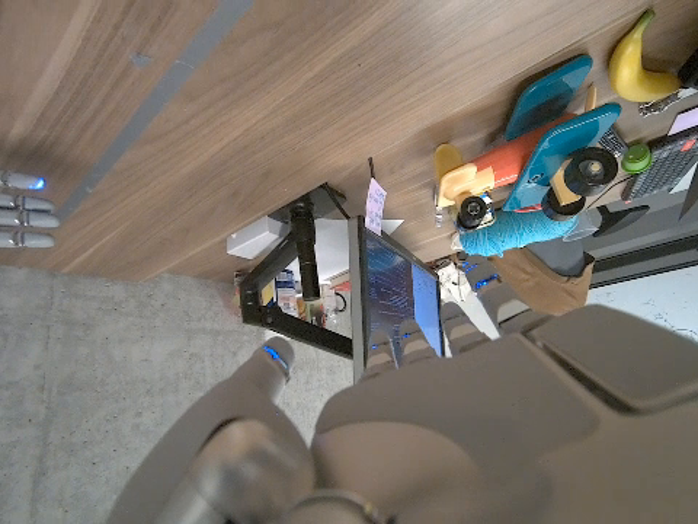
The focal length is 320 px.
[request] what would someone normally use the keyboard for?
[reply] It's for typing text and commands into a computer.
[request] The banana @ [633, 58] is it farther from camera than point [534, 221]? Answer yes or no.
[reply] No.
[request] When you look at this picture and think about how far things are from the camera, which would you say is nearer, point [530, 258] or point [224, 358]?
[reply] Point [224, 358].
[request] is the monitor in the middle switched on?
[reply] Yes, its screen is lit up and showing something blue.
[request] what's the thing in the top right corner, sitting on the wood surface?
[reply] a yellow banana
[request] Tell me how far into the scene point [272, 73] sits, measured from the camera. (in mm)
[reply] 359mm.
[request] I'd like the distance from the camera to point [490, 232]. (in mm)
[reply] 833mm.
